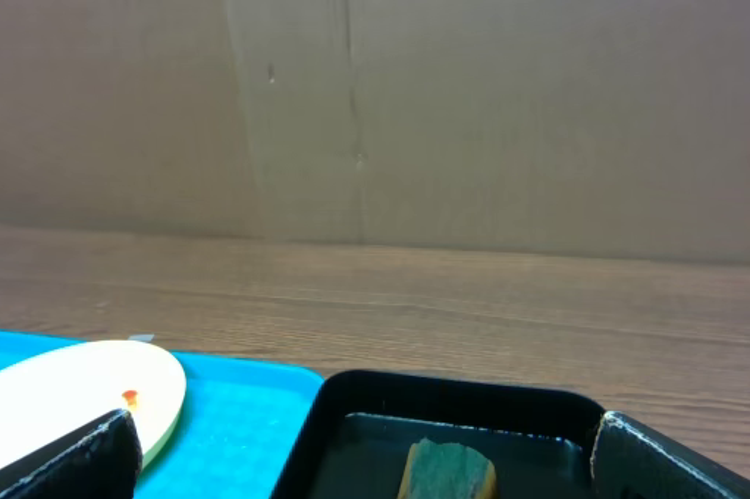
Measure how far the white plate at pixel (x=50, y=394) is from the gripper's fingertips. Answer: Around 399 mm
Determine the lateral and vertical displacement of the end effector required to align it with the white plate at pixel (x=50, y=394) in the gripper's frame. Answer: Left 260 mm; down 189 mm
